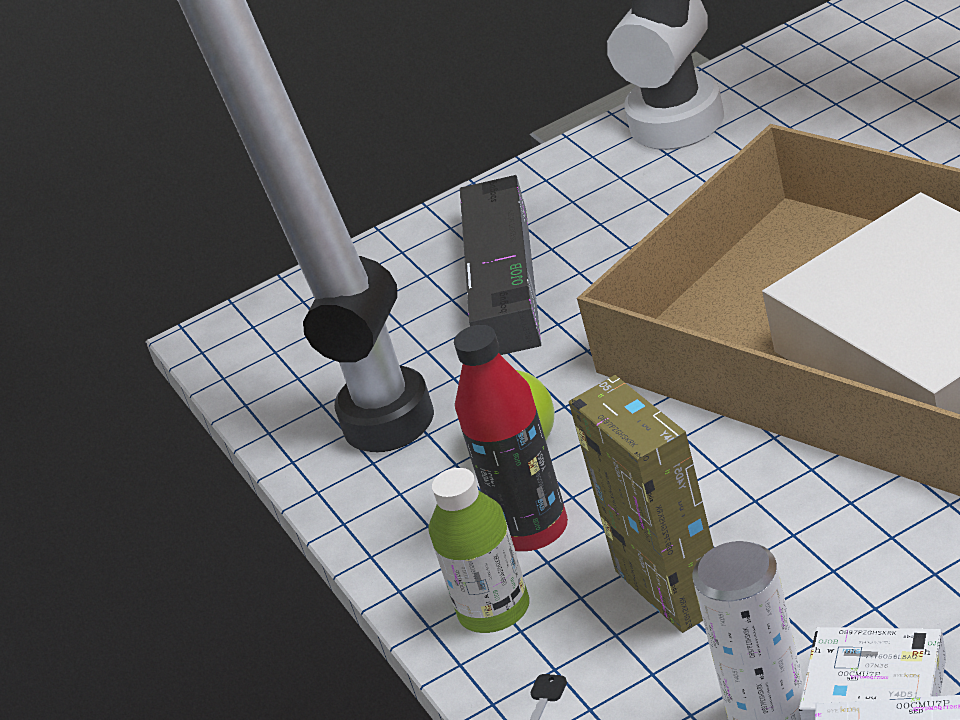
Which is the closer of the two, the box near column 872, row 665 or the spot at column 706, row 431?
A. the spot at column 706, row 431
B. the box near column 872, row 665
B
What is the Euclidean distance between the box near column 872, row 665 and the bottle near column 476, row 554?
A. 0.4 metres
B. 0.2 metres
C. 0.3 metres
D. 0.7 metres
C
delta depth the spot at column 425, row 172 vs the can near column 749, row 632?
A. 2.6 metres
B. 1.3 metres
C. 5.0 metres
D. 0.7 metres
A
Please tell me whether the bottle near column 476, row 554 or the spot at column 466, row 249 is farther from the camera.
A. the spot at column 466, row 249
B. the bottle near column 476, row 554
A
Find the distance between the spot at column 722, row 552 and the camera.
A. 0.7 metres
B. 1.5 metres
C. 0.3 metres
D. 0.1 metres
B
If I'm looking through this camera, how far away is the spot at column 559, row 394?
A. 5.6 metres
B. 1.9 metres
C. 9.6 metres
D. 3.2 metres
B
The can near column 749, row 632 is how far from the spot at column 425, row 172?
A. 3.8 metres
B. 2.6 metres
B
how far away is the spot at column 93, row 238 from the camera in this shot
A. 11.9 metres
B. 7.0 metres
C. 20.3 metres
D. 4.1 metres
D
